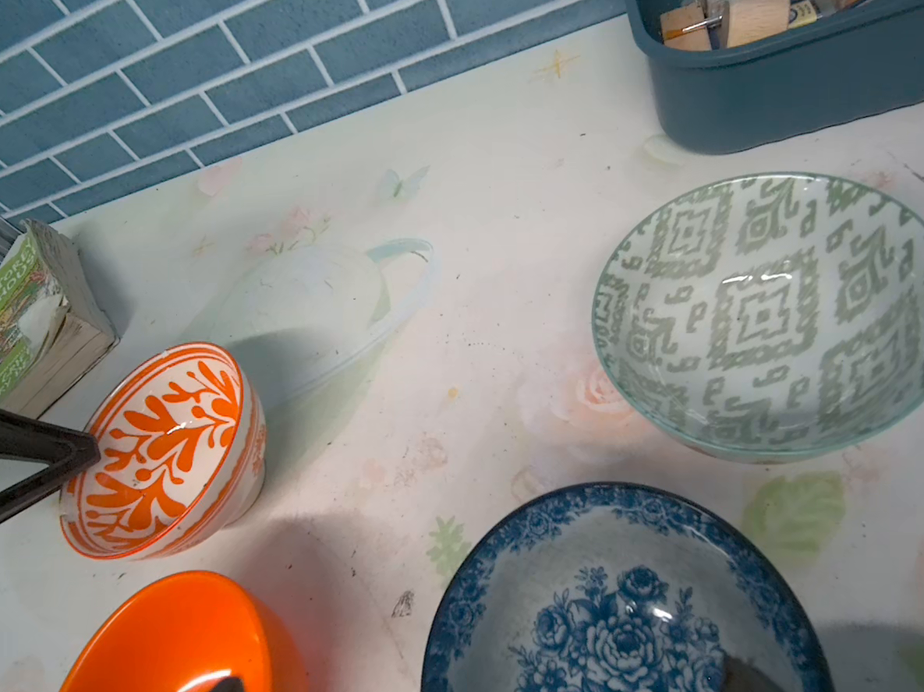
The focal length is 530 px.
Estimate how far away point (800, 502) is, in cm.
21.1
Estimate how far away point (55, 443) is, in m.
0.255
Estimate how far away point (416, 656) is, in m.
0.235
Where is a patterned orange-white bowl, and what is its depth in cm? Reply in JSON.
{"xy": [173, 481], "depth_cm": 29.6}
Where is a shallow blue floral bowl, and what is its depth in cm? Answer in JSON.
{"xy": [610, 592], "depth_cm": 20.4}
